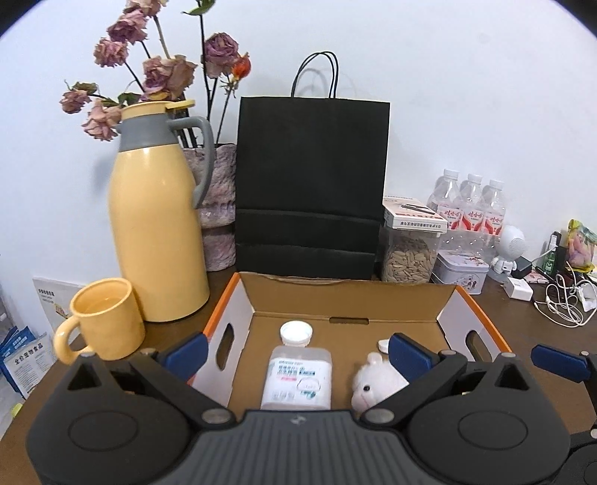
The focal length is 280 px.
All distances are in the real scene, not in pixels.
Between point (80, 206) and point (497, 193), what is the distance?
1.097m

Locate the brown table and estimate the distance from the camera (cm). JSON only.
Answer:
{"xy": [522, 336], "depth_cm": 36.2}

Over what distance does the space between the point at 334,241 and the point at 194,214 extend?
0.244m

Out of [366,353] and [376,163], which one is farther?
[376,163]

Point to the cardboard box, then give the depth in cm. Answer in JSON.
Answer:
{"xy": [347, 299], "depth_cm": 39.4}

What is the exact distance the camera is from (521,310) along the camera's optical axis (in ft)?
1.420

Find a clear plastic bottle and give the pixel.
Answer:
[297,377]

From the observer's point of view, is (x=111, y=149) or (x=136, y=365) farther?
(x=111, y=149)

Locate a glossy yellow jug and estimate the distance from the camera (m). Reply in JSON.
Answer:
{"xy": [159, 231], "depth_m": 0.334}

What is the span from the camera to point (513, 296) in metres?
0.469

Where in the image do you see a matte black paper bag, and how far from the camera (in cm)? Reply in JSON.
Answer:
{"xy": [312, 187], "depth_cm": 45.7}

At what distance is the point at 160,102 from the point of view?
0.934 ft

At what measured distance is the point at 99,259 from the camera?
683 millimetres

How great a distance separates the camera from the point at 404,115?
0.479 metres

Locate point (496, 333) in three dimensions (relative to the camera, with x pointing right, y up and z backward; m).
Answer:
(0.237, -0.077, -0.264)

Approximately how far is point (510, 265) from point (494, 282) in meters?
0.068

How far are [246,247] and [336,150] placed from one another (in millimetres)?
237

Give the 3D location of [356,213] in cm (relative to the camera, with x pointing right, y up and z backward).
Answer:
(9.9, 9.5, -46.2)

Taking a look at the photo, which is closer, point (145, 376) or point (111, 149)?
point (145, 376)

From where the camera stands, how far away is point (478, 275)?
472mm

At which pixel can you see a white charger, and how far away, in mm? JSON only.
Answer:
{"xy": [519, 289], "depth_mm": 461}

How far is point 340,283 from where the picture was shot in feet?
1.253

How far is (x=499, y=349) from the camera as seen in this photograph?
0.252 metres
